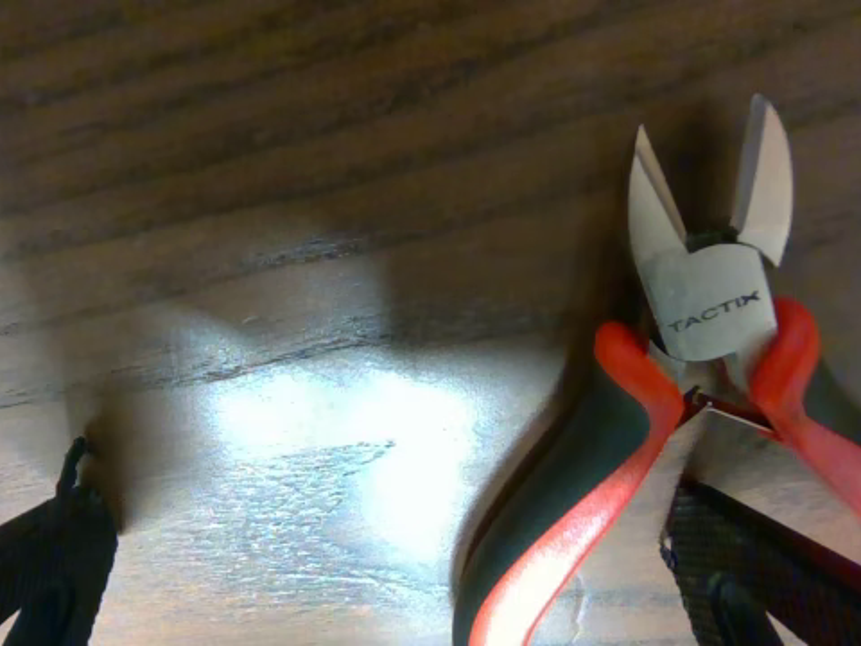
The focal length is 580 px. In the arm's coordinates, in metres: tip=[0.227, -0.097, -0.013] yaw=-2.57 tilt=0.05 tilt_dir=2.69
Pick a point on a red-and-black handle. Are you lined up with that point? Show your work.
Red-and-black handle: pixel (556, 517)
Going straight down, the gripper lands at: (384, 523)
Offset right in the picture ≈ 0.024 m
Offset up in the picture ≈ 0.013 m
Picture right, in the arm's axes = (cos(yaw), sin(yaw)) = (cos(-2.57), sin(-2.57)) = (-0.841, -0.541)
Picture up, in the arm's axes = (-sin(yaw), cos(yaw)) = (0.541, -0.841)
Move = offset right * picture right + offset up * picture up = 0.024 * (-0.841, -0.541) + 0.013 * (0.541, -0.841) = (-0.013, -0.024) m
Goal = tip + move = (0.227, -0.097) + (-0.013, -0.024) = (0.214, -0.121) m
Distance to move = sqrt((-0.013)^2 + (-0.024)^2) = 0.027 m
Lined up (within 0.02 m)? 0.027 >= 0.02, so no
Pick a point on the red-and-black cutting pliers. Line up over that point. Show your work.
Red-and-black cutting pliers: pixel (743, 329)
Going straight down, the gripper lands at: (384, 523)
Offset right in the picture ≈ 0.041 m
Offset up in the picture ≈ 0.042 m
Picture right, in the arm's axes = (cos(yaw), sin(yaw)) = (cos(-2.57), sin(-2.57)) = (-0.841, -0.541)
Picture up, in the arm's axes = (-sin(yaw), cos(yaw)) = (0.541, -0.841)
Move = offset right * picture right + offset up * picture up = 0.041 * (-0.841, -0.541) + 0.042 * (0.541, -0.841) = (-0.012, -0.058) m
Goal = tip + move = (0.227, -0.097) + (-0.012, -0.058) = (0.215, -0.155) m
Distance to move = sqrt((-0.012)^2 + (-0.058)^2) = 0.059 m
Lined up before moving (within 0.02 m)? 0.059 >= 0.02, so no
